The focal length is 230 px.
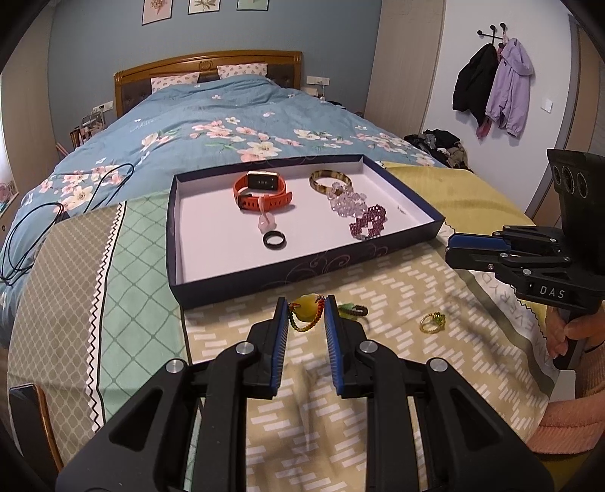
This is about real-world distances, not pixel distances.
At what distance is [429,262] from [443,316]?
3.04 inches

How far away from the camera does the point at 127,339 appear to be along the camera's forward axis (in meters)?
0.13

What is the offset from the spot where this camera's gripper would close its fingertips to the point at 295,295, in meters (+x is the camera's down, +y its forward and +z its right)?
(0.008, 0.059, -0.008)

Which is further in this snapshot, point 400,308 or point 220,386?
point 400,308

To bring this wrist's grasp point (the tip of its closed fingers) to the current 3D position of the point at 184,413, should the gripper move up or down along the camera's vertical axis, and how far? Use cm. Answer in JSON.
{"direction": "down", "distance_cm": 2.0}

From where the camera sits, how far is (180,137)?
55.3 centimetres

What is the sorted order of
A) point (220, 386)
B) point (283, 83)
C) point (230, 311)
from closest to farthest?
point (220, 386) < point (230, 311) < point (283, 83)

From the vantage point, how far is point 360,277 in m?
0.21

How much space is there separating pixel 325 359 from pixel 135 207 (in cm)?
29.2

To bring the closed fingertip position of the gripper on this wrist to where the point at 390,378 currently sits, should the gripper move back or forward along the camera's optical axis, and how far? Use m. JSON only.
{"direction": "back", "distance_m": 0.069}

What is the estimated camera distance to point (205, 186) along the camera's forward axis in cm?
28.6

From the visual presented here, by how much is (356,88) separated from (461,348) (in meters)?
2.78

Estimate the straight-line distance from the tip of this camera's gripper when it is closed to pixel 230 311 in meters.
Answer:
0.07

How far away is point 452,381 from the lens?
0.06 metres

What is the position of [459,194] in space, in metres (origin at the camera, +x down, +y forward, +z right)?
(-0.098, 0.382, 0.307)

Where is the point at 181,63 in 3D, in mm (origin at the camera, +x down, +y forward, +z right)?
(-1575, 1357, -1083)

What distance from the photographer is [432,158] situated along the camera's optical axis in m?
0.80

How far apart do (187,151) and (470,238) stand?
586mm

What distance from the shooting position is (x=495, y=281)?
218 millimetres

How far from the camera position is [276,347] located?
0.08 m

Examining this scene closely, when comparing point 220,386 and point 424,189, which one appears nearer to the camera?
point 220,386

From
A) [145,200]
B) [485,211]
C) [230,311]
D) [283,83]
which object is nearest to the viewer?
[230,311]

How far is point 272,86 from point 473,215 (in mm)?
1765

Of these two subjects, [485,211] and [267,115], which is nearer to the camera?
[485,211]

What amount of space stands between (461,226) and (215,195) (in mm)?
361

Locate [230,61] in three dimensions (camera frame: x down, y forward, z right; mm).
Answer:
(-1611, 1512, -660)

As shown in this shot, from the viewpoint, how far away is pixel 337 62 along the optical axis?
1896mm
